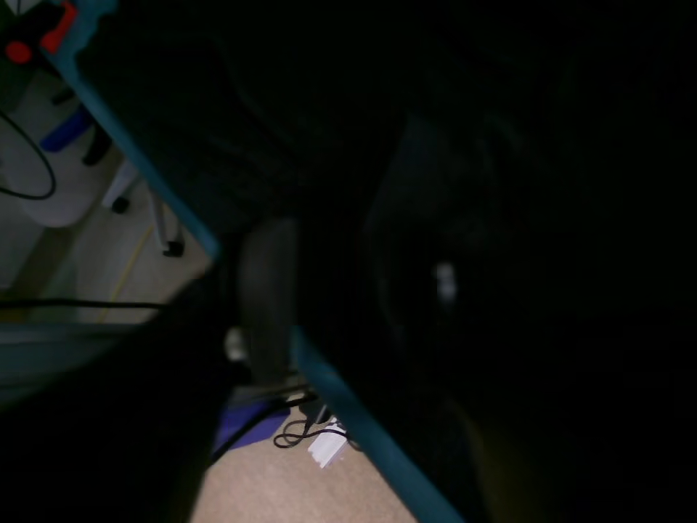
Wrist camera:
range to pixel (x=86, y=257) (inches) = 54.9
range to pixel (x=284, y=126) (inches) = 9.5
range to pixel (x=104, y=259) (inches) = 53.4
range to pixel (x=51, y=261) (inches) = 57.9
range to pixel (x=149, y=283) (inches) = 49.8
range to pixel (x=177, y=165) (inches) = 10.9
